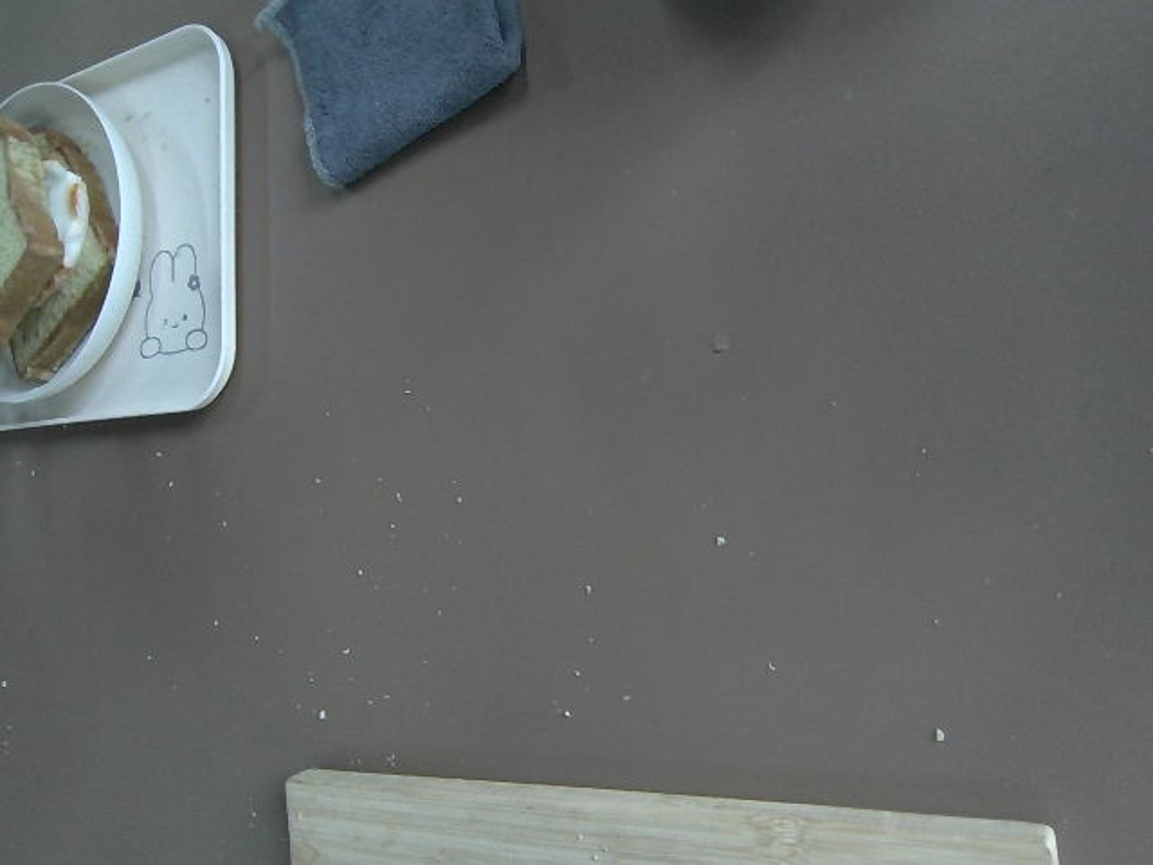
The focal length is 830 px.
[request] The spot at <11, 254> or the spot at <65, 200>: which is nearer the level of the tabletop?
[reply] the spot at <65, 200>
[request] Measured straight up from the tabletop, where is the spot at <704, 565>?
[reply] ~0.0 centimeters
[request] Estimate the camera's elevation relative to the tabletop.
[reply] ~31.4 centimeters
